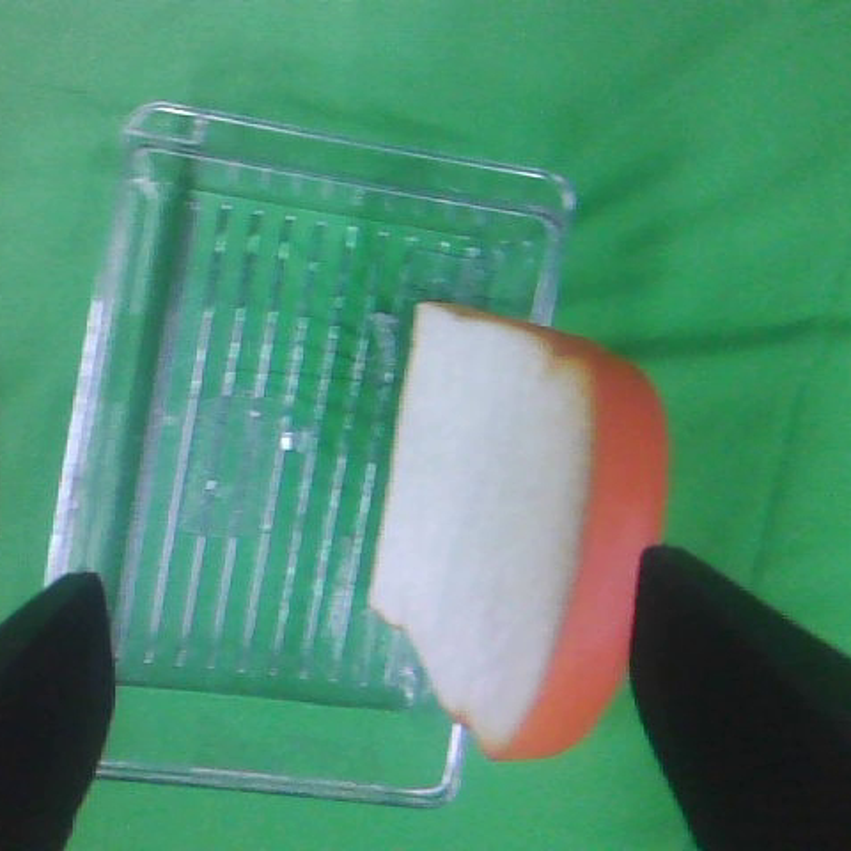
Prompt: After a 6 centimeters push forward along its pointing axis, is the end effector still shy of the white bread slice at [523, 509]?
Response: Yes

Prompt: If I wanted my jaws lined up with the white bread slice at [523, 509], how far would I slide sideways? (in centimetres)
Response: 4.5 centimeters to the right

